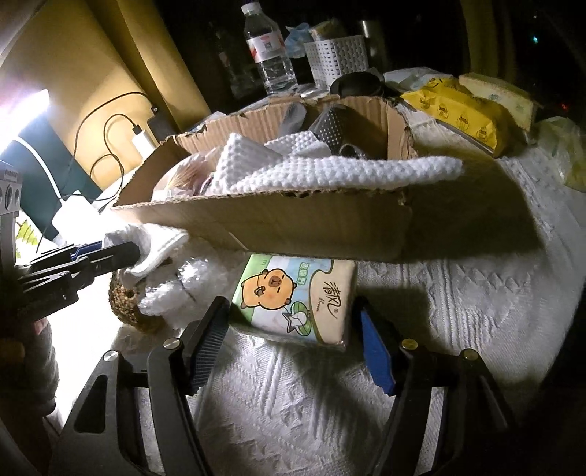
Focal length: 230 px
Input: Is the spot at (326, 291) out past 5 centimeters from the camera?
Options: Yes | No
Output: Yes
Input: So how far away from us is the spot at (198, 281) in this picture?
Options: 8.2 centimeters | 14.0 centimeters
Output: 14.0 centimeters
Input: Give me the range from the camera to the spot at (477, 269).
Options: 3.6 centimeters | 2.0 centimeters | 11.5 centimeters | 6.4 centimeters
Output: 11.5 centimeters
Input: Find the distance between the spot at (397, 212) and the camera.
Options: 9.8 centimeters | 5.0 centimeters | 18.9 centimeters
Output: 9.8 centimeters
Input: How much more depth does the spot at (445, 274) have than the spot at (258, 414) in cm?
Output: 2.1 centimeters
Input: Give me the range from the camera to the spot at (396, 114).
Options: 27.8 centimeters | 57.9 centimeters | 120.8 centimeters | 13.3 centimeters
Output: 13.3 centimeters
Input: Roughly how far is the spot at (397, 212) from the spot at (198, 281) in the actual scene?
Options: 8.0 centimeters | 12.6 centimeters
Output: 12.6 centimeters
